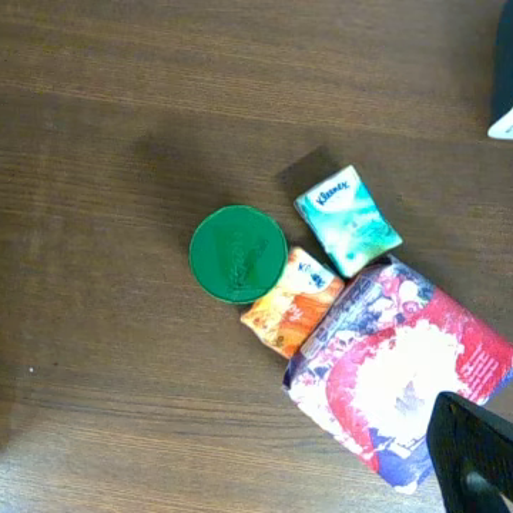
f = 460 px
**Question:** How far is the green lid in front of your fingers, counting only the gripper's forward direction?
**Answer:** 8.3 inches

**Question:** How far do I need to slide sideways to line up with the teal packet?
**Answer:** Right 4.1 inches

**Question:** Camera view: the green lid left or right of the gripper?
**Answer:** Right

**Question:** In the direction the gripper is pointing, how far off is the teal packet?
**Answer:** 10.7 inches

